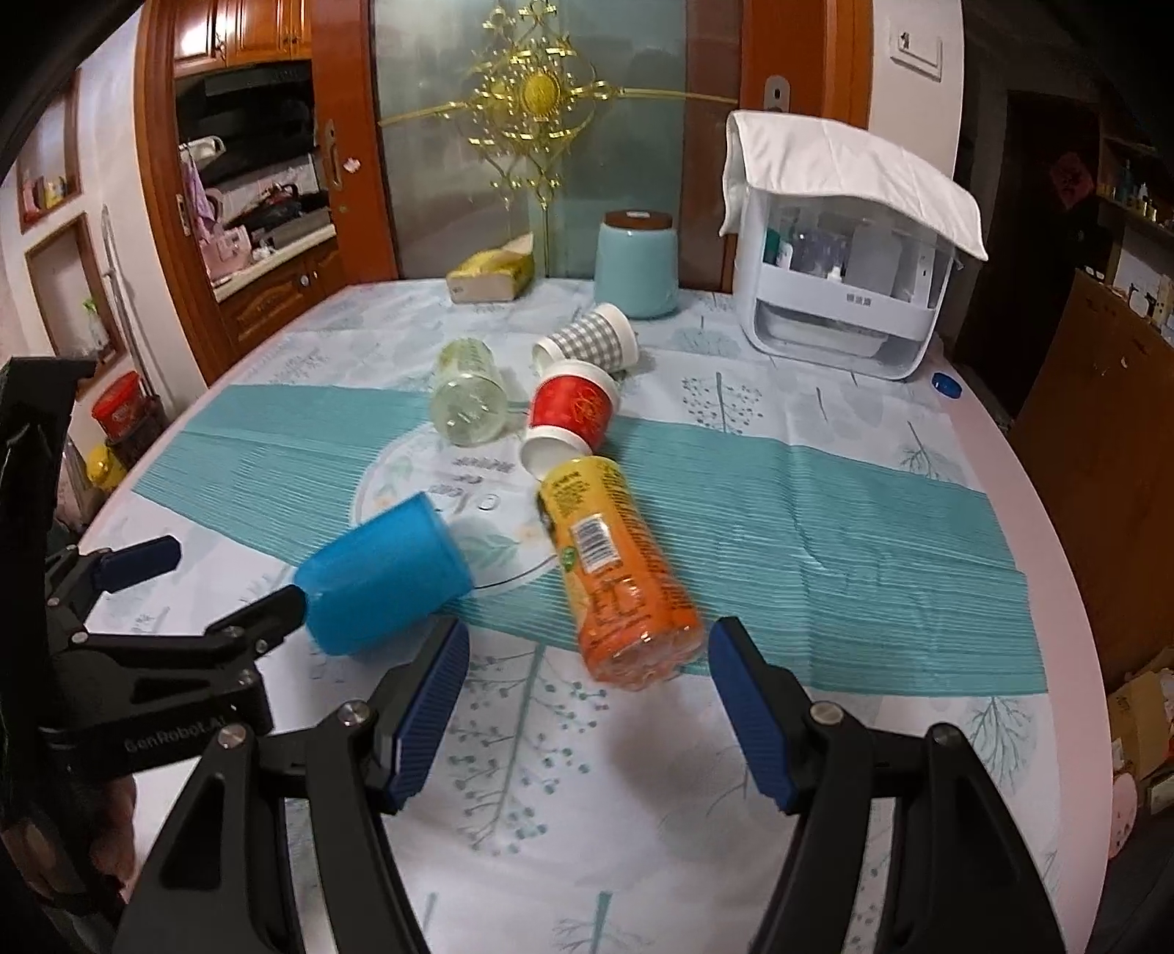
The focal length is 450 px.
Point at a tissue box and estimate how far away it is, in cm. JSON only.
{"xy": [495, 273], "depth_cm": 56.3}
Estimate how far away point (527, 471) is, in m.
0.335
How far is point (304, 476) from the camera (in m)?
0.348
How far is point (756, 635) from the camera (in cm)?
25.2
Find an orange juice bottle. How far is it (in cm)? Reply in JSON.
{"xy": [637, 621], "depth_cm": 19.6}
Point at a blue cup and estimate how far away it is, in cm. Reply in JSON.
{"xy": [397, 568], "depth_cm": 22.7}
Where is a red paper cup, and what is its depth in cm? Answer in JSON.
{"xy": [577, 398], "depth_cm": 31.8}
